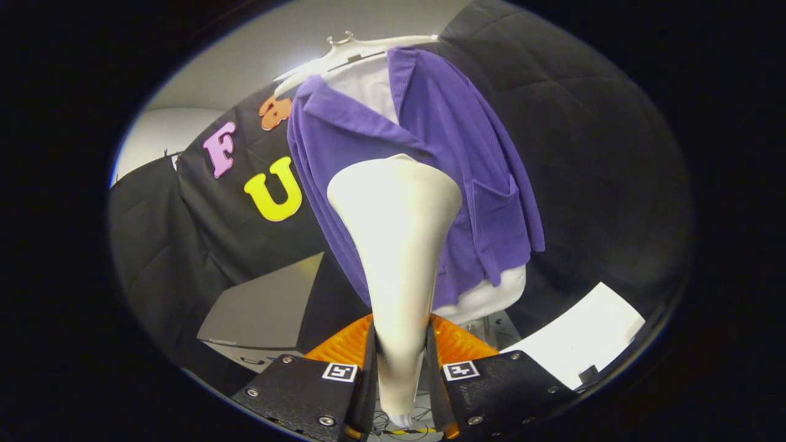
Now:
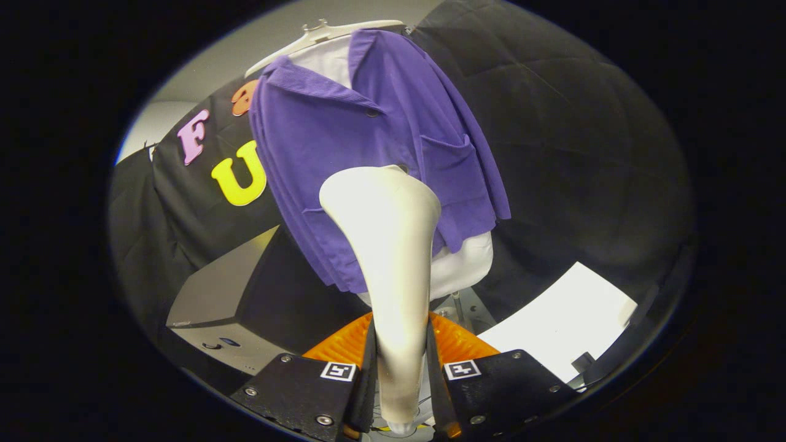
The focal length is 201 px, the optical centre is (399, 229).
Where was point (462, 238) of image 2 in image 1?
[500, 271]
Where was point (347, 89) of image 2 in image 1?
[395, 126]
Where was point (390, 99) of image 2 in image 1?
[439, 138]
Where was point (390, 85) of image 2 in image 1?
[439, 121]
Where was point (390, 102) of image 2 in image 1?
[439, 142]
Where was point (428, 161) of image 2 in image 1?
[478, 206]
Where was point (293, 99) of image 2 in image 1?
[336, 132]
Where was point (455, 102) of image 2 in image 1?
[500, 141]
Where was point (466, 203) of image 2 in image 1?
[507, 240]
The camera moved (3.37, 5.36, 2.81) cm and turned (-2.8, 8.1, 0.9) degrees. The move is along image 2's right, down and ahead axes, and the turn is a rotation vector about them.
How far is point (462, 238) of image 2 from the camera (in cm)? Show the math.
Same point in image 1: (500, 271)
Lens distortion: too large to triangulate
Depth ≈ 34.1 cm
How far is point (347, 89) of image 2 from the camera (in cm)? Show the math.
Same point in image 1: (395, 126)
Lens distortion: too large to triangulate
Depth ≈ 22.6 cm
